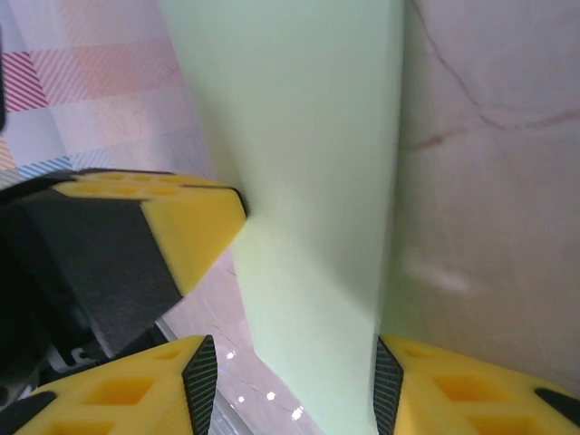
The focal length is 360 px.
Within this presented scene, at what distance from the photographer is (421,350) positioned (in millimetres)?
78

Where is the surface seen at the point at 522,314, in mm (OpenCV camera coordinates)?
(46, 19, 69)

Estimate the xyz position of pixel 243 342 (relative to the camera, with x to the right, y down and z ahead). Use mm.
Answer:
(-25, 73, 210)

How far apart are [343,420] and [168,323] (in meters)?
0.29

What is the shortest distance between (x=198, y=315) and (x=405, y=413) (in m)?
0.23

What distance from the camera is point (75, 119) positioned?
400 mm

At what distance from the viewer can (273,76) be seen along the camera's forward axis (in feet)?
0.34

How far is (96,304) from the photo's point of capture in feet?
0.38

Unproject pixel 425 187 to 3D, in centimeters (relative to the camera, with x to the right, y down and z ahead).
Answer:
(3.0, -0.7, 7.6)

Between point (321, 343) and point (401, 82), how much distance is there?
0.325 feet

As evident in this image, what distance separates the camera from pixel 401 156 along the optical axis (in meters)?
0.08

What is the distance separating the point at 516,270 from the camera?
67mm

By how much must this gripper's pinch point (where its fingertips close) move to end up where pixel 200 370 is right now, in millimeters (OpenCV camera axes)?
(-21, -1, -12)

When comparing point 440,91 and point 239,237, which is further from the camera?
point 239,237

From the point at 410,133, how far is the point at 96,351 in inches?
4.87

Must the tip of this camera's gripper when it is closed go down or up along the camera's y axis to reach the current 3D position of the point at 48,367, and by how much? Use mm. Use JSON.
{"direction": "down", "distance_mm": 19}

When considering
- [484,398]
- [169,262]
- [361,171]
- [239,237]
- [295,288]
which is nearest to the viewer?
[484,398]

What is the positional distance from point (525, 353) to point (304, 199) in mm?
67

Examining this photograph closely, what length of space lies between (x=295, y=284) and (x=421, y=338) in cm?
5.4

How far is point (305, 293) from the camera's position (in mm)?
132

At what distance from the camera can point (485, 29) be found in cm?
5.7

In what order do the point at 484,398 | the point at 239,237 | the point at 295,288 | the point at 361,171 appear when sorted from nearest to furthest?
the point at 484,398 → the point at 361,171 → the point at 295,288 → the point at 239,237

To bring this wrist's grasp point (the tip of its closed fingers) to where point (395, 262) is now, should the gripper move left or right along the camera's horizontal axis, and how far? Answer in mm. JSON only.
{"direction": "right", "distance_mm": 27}

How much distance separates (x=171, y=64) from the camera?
0.15m

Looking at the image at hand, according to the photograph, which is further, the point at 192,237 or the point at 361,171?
the point at 192,237

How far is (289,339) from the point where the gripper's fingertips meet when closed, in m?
0.07

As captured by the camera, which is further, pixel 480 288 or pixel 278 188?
pixel 278 188
